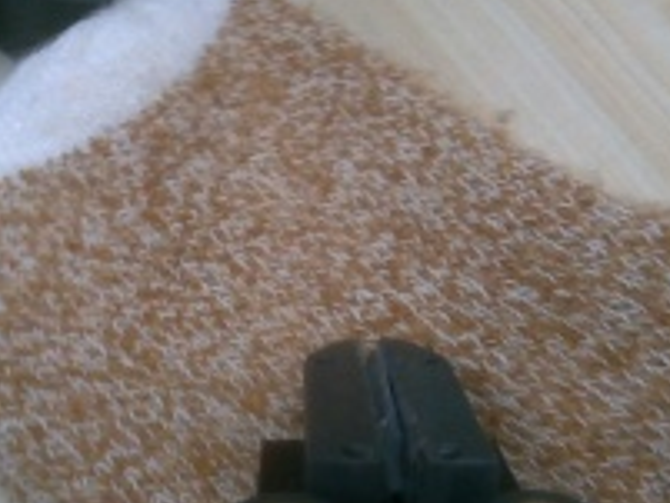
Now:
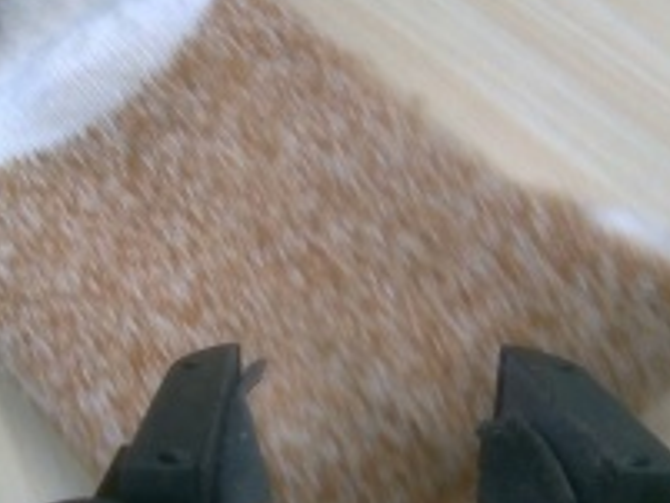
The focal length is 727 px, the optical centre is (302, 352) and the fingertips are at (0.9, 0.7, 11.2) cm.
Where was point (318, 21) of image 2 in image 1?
[361, 30]
